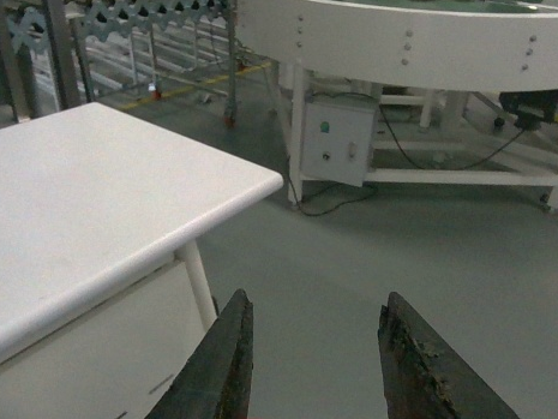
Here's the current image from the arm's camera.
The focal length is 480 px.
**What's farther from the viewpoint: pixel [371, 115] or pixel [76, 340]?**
Pixel [371, 115].

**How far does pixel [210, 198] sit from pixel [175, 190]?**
Roughly 55 millimeters.

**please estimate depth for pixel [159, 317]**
Roughly 748 millimeters.

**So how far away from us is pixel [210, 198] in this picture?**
Roughly 642 millimeters.

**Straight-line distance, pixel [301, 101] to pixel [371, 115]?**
Roughly 260 millimeters.

